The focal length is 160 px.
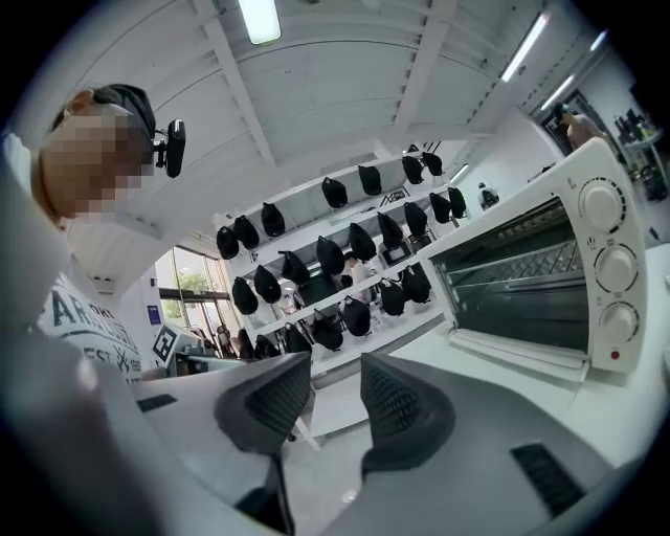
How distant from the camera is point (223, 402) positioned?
1.72 inches

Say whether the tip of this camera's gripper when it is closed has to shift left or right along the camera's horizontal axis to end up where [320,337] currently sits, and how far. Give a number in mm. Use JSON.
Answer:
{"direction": "left", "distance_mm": 86}

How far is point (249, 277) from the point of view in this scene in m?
1.011

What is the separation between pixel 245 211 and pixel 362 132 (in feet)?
6.590

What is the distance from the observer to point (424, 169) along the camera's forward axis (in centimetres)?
118.2

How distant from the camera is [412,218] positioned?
1.021 m

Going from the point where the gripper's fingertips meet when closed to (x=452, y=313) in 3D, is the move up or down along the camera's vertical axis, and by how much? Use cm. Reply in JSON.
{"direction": "down", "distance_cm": 5.5}

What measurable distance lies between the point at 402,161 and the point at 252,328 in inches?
67.81

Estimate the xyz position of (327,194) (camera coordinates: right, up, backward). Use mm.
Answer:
(-66, 539, -1009)

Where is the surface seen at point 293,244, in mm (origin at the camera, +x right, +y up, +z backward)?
(-286, 190, -1016)

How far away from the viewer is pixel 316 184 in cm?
109.5

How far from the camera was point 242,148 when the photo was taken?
51.38 inches

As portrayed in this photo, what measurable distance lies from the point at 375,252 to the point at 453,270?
2.223ft

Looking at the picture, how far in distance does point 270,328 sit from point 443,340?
916 millimetres

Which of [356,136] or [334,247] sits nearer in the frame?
[334,247]

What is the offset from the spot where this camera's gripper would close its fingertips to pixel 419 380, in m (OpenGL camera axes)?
(0.047, 0.001, 0.044)

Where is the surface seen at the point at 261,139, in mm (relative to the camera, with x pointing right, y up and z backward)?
(-735, 1299, -1179)

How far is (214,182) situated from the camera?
1.496 meters

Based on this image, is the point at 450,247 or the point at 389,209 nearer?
the point at 450,247

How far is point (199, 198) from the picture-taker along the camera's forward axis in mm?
1554

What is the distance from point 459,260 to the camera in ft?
1.022

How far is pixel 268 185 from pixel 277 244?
1.110 metres

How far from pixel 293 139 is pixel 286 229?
1.138 meters

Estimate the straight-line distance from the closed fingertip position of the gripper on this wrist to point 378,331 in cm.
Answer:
99.3

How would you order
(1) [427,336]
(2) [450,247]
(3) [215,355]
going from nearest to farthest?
(3) [215,355] < (2) [450,247] < (1) [427,336]

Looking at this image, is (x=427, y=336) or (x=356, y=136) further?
(x=356, y=136)

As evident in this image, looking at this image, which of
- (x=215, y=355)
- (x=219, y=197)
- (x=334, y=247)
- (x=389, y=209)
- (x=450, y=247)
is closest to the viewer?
(x=215, y=355)
